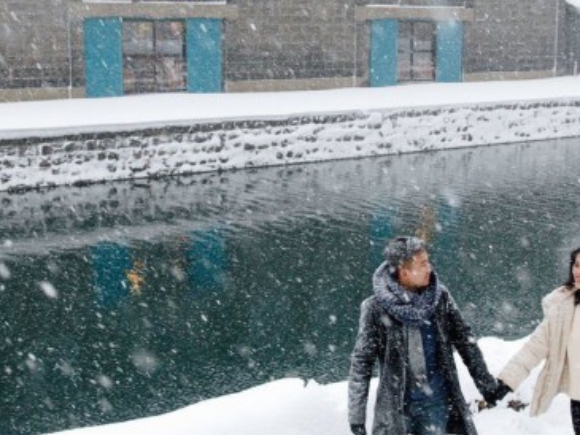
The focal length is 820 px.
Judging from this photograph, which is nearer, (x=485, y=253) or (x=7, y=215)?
(x=485, y=253)

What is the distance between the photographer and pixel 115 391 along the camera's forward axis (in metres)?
6.54

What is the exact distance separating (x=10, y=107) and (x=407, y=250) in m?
14.6

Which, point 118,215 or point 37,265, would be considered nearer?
point 37,265

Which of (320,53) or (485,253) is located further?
(320,53)

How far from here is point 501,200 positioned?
1332 centimetres

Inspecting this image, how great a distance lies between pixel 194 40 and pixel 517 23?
34.4 feet

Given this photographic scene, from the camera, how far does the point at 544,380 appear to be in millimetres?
4064

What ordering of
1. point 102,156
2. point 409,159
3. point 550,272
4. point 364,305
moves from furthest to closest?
point 409,159
point 102,156
point 550,272
point 364,305

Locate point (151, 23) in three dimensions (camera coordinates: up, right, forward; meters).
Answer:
(4.61, -3.28, 19.13)

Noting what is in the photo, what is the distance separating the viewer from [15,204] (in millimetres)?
12877

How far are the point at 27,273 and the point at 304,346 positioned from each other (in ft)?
12.5

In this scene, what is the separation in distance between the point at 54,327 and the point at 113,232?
3.47m

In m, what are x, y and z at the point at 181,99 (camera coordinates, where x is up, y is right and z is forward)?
(2.74, -2.50, 18.80)

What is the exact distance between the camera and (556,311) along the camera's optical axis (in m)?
3.98

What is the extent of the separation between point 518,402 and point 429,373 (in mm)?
1338

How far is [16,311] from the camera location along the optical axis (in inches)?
326

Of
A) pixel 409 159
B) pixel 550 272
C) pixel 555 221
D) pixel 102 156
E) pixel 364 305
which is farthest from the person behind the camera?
pixel 409 159

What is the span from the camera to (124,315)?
8218mm

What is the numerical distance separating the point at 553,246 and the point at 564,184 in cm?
442

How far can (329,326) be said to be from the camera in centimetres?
791

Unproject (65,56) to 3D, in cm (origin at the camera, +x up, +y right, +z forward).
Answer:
(358, -498, 1793)

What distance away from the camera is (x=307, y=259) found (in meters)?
10.0
